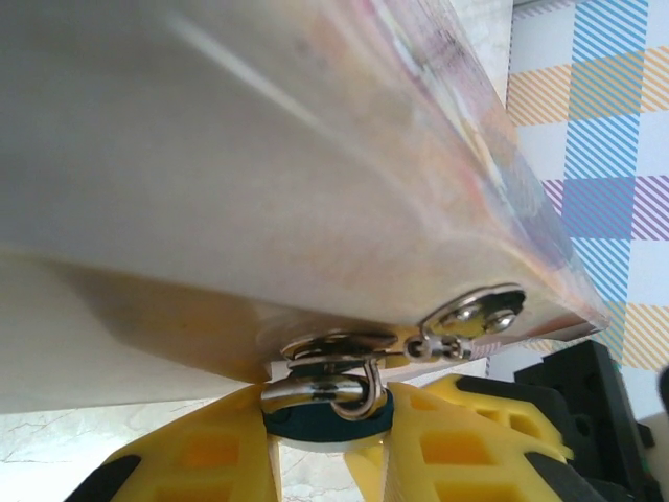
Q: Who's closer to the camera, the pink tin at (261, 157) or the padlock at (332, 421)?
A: The pink tin.
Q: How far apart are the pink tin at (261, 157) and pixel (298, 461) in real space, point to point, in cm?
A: 27.5 centimeters.
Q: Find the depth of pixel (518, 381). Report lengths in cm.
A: 18.3 centimeters.
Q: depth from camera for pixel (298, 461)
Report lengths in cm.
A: 27.0 centimeters.
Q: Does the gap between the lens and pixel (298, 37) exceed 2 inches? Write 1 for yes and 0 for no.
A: 0
